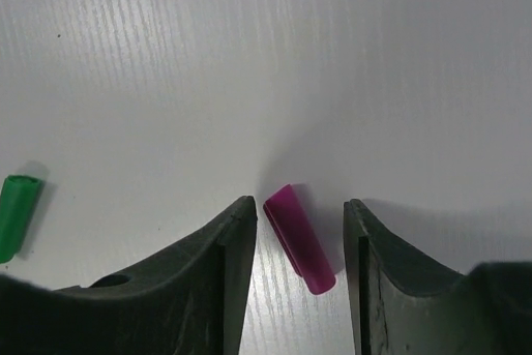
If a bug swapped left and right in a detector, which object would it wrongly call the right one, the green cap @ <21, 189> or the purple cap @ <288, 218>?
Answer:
The green cap.
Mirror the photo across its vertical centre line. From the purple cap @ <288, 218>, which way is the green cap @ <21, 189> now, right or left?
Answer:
Right.
